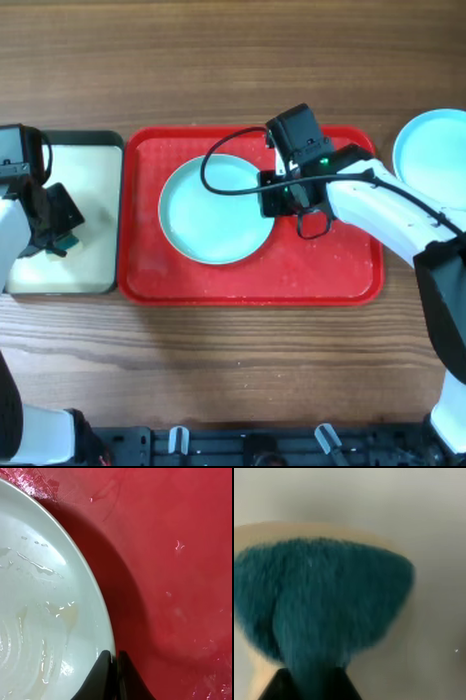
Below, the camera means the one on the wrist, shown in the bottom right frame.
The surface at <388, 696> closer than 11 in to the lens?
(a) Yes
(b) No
a
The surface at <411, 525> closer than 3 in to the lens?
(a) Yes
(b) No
b
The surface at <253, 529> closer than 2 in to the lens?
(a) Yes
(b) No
b
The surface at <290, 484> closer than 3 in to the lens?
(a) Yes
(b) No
b
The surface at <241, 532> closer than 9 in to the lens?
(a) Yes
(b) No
a
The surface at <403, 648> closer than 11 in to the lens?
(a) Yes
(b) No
a
